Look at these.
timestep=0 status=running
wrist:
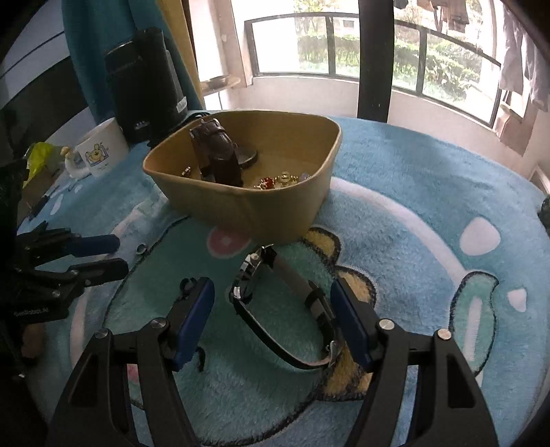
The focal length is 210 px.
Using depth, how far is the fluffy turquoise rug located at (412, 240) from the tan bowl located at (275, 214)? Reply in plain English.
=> Approximately 10.2cm.
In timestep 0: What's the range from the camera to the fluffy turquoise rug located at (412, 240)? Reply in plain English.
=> About 13.0cm from the camera.
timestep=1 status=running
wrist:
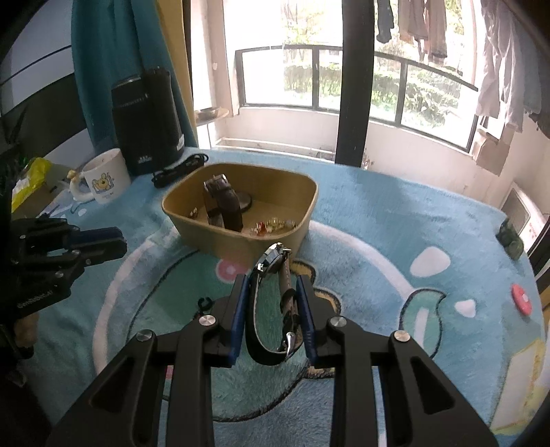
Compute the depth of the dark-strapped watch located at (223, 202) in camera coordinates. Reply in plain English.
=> 18.7cm from the camera.
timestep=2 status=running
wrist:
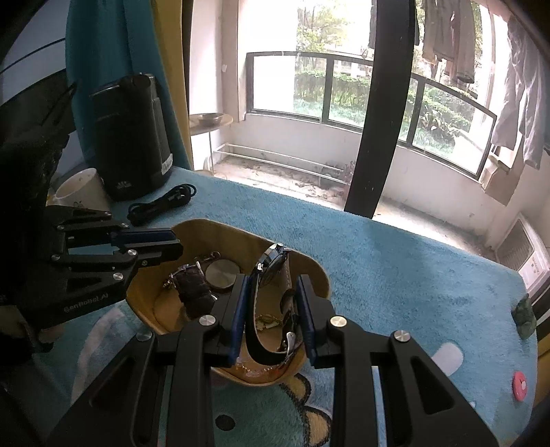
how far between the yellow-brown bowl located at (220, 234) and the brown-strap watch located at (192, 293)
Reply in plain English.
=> It's about 8.3cm.
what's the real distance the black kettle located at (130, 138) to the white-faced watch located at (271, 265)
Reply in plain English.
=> 29.8cm or so.
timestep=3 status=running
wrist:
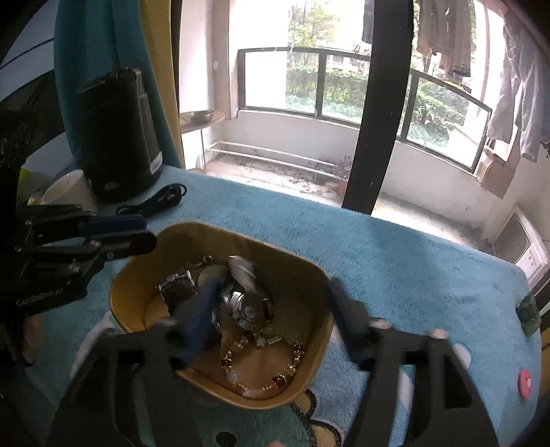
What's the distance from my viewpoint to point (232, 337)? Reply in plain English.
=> Estimated at 14.6cm.
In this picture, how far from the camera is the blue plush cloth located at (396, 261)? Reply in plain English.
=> Roughly 21.3cm.
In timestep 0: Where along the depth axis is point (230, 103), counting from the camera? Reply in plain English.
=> Point (230, 103) sits about 177.3cm away.
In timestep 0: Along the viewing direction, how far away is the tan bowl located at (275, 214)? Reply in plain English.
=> 11.8cm.
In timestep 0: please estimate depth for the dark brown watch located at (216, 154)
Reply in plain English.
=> Estimated at 13.0cm.
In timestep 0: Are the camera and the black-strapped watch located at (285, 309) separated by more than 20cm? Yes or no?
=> no
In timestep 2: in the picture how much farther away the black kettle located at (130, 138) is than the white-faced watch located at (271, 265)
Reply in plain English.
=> That's about 12.7cm.
